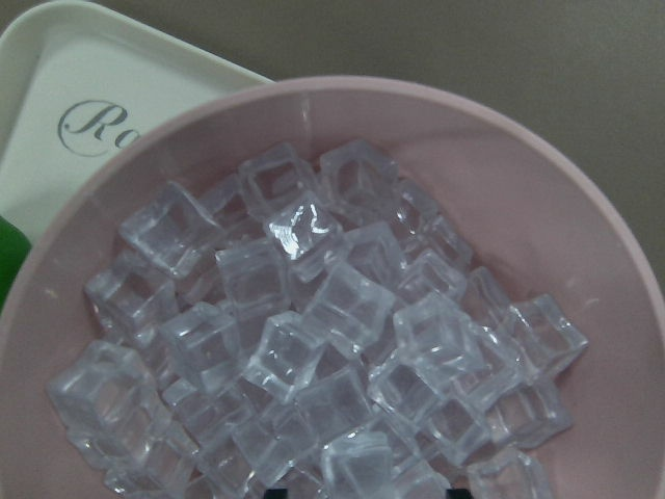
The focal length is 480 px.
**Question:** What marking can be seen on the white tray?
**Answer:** Dark, ornate cursive lettering starting with R

**Question:** Farther one, the surface at x=191, y=52 or the ice located at x=312, y=343?
**Answer:** surface at x=191, y=52

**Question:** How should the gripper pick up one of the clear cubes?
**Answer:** Close gently on two opposite sides of a cube at the top of the pile, since the cubes look smooth and may slip.

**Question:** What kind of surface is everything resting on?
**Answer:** Everything rests on a plain, dull grey-brown surface.

